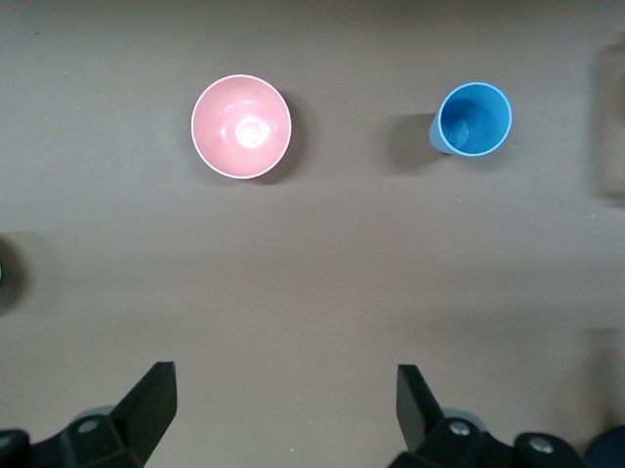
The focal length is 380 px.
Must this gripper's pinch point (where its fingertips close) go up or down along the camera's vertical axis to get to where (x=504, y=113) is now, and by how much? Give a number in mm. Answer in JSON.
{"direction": "up", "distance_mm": 201}

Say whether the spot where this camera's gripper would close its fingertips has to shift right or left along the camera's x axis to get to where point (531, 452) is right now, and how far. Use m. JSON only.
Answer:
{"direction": "right", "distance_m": 0.064}

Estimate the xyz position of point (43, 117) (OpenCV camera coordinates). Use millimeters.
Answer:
(-413, -180, 569)

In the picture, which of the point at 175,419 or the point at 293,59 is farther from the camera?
the point at 175,419

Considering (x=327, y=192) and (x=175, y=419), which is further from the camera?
(x=175, y=419)

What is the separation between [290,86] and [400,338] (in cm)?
40.7

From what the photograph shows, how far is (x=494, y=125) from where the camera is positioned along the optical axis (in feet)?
1.500

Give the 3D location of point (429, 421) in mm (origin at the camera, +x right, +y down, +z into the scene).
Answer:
(34, 56, 112)

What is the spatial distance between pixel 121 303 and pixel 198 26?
1.430 feet

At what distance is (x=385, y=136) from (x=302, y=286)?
0.250m

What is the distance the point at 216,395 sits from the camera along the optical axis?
23.80 inches

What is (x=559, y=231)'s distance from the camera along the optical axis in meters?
0.536

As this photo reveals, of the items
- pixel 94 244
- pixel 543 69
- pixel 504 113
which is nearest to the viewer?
pixel 504 113

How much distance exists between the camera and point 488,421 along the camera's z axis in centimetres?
57.9

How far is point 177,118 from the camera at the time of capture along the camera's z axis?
0.555 meters

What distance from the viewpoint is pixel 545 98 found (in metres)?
0.516

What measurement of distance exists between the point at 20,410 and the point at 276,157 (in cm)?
61.2

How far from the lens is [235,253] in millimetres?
573

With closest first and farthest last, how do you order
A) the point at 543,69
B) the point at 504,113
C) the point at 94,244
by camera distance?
1. the point at 504,113
2. the point at 543,69
3. the point at 94,244

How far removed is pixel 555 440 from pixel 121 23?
66.9cm

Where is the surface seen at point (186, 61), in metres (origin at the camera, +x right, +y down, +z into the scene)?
(-0.187, -0.252, 0.544)

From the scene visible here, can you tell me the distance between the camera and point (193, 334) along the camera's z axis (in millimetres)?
594

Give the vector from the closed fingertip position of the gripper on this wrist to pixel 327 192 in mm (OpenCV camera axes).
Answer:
(29, -123, 389)

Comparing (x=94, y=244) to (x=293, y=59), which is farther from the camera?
(x=94, y=244)

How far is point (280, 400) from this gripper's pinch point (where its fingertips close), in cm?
48.1

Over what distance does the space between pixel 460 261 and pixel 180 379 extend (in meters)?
0.475

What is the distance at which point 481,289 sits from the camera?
0.554 meters
